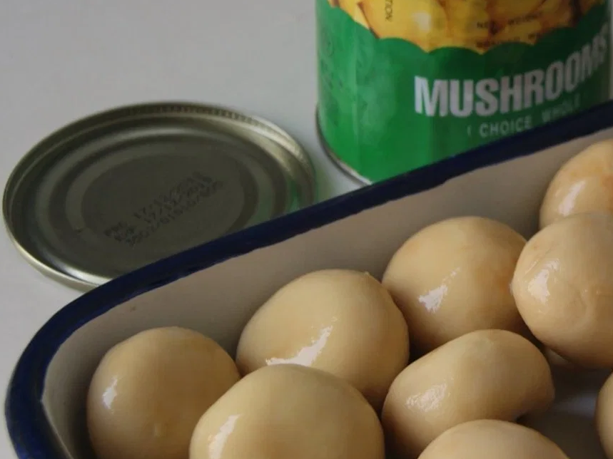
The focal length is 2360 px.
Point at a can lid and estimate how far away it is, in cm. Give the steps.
Location: (149, 188)
Opposite edges: (6, 218), (305, 152)
Size in the image = √((305 − 6)² + (218 − 152)²) = 306 px
True size ≈ 7.2 cm
Distance from the camera = focal length × true size ÷ size in the image = 2360 × 7.2 ÷ 306 = 55.5 cm
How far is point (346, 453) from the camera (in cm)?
46.0
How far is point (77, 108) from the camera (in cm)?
58.3
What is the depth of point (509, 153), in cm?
52.7
